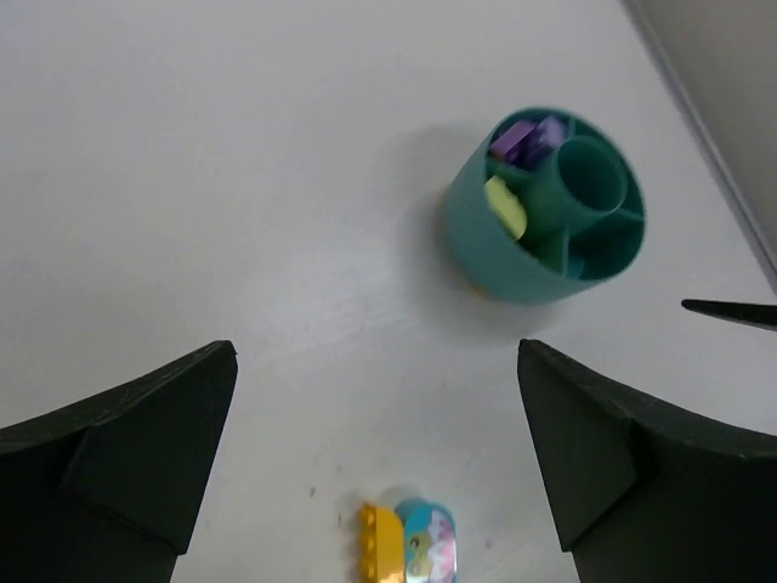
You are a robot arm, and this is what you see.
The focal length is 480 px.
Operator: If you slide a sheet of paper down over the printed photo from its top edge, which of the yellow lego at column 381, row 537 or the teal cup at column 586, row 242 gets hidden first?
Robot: the teal cup
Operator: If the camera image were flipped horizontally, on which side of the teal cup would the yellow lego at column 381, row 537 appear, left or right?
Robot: right
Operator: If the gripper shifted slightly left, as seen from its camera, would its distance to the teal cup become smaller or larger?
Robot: larger
